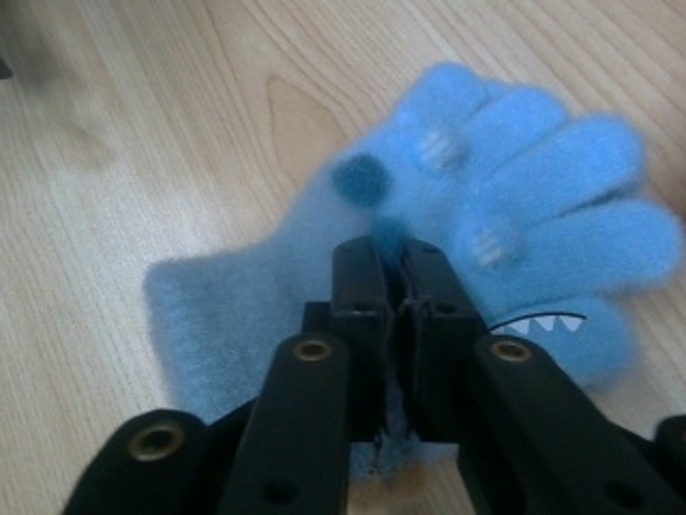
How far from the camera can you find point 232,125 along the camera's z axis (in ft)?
0.490

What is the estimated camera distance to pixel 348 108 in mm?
147

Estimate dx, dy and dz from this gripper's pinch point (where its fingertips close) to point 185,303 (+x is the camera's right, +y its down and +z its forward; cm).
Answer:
(-4.7, 0.5, 0.4)

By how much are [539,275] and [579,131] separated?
33mm

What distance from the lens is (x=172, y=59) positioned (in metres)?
0.159

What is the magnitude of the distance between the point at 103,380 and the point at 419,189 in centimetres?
10.1

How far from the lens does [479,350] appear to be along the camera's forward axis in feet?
0.230

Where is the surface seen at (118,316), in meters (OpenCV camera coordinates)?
(-0.065, 0.017, 0.135)

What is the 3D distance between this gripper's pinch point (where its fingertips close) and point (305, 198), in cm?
2.9

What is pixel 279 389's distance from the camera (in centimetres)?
6.2

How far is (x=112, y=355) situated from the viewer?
5.19 inches

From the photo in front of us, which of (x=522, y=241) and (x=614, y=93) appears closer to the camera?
(x=522, y=241)

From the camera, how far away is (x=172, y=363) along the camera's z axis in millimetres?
113

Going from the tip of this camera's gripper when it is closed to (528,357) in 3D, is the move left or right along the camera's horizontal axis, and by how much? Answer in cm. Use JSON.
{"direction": "right", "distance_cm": 2.0}

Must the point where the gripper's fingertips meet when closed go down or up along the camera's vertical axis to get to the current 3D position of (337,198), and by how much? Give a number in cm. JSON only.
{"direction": "up", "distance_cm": 2.0}

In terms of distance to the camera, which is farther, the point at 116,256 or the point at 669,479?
the point at 116,256

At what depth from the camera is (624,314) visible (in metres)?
0.122

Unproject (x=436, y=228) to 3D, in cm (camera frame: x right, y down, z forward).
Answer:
(2.0, -0.6, 10.3)

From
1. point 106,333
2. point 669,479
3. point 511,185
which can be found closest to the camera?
point 669,479

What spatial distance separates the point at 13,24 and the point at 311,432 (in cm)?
19.8

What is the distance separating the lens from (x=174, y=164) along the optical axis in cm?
14.7

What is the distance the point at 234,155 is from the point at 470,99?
7.4cm

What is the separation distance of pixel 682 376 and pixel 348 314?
0.096 m

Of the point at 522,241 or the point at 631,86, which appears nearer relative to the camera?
the point at 522,241

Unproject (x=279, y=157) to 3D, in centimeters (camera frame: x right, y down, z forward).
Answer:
(-2.0, -3.1, 14.4)

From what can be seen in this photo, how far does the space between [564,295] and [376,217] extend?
0.159 feet

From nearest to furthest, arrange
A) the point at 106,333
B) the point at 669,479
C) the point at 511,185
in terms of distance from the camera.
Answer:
the point at 669,479 < the point at 511,185 < the point at 106,333
